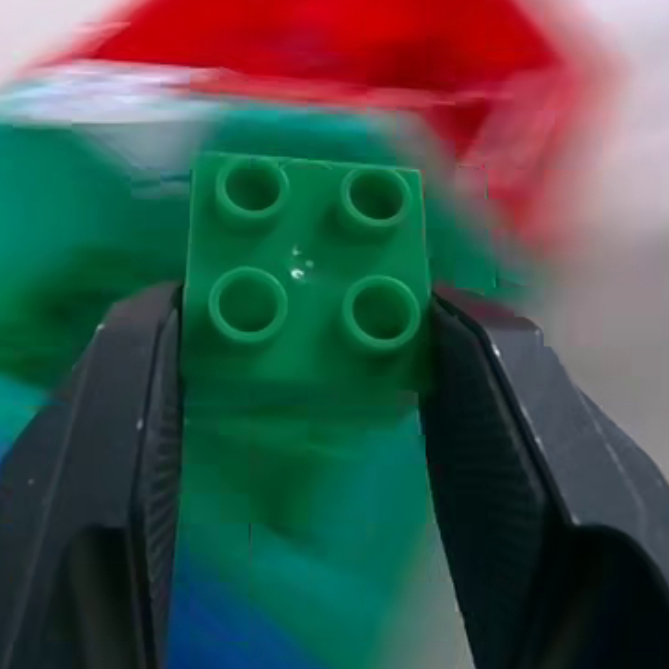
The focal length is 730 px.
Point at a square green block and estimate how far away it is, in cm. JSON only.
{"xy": [308, 266], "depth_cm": 9.6}
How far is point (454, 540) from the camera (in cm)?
7.9
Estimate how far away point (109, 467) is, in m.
0.064
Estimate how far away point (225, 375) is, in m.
0.090
